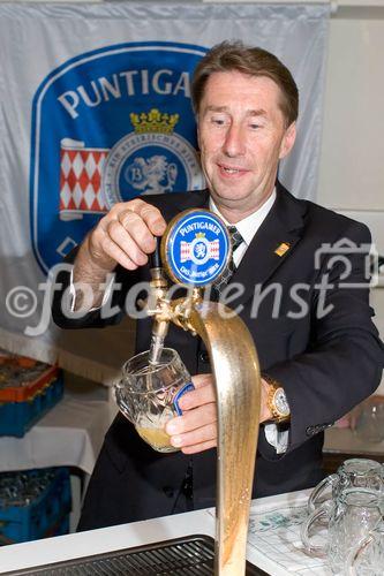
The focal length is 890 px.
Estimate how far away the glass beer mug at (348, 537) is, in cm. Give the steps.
Endpoints: (346, 489), (345, 575)
Real size ≈ 12.2 cm
Apparent size = √((346 − 345)² + (575 − 489)²) = 86 px
Depth = focal length × real size / apparent size = 890 × 12.2 / 86 = 126.3 cm
